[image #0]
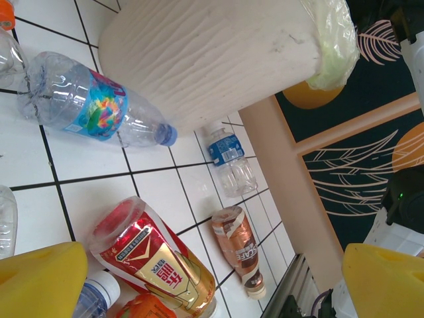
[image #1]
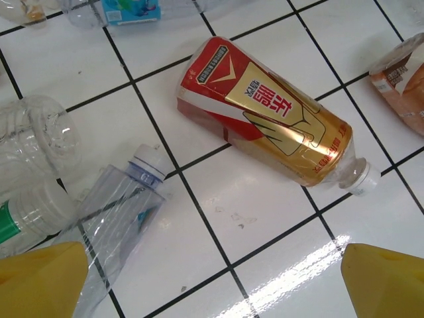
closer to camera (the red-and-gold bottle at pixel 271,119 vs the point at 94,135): the red-and-gold bottle at pixel 271,119
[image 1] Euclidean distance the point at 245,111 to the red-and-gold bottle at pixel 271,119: 2.1 cm
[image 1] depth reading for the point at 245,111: 19.7 cm
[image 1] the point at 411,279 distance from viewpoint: 6.6 cm
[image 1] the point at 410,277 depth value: 6.7 cm
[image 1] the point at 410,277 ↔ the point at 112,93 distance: 25.7 cm
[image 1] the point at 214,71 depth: 19.8 cm
